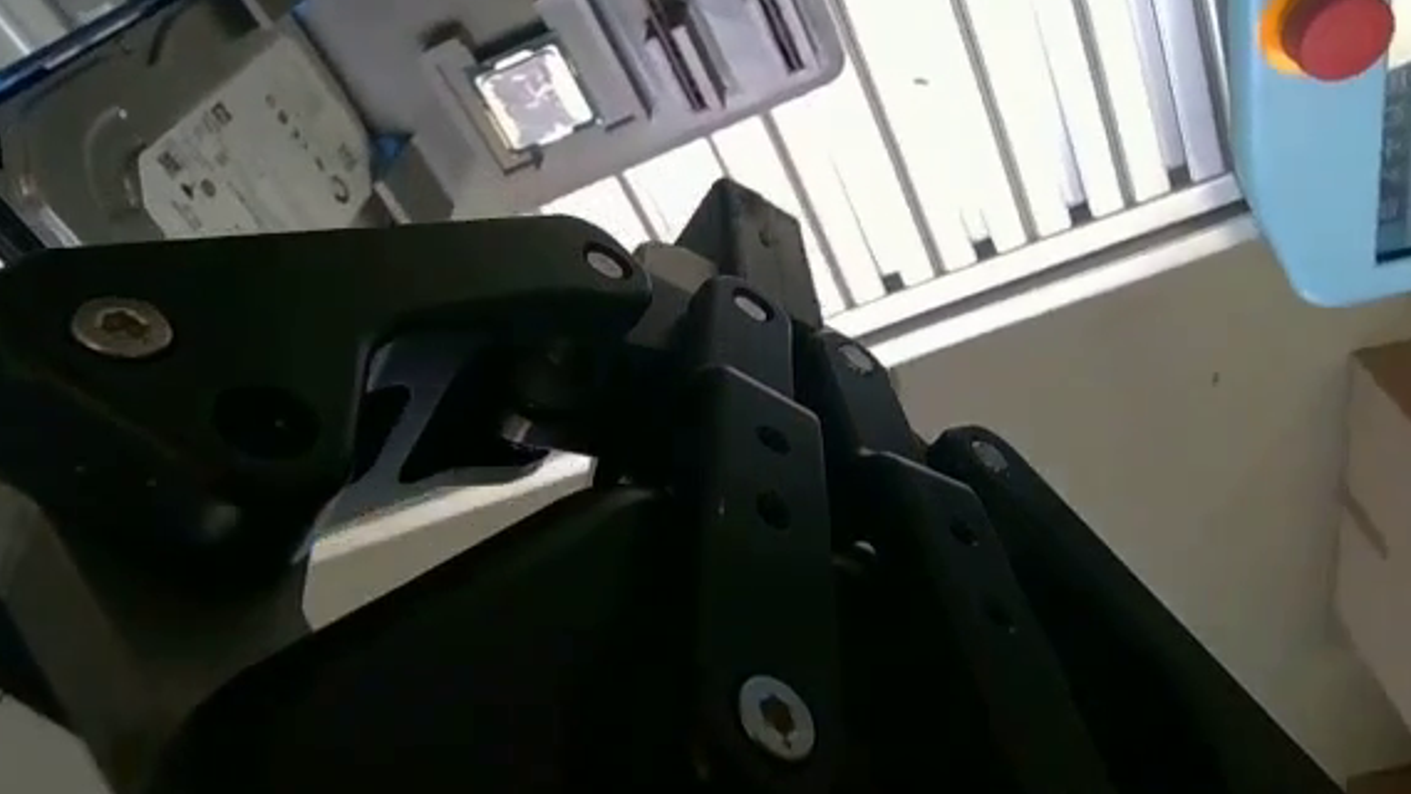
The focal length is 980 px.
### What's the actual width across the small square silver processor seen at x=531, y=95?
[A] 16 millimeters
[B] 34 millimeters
B

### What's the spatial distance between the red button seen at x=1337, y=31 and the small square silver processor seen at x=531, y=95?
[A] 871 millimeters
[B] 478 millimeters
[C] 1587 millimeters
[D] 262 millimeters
D

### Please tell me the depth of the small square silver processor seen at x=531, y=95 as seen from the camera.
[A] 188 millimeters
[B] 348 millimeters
B

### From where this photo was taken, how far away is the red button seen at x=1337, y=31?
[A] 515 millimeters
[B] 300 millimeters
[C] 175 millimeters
B

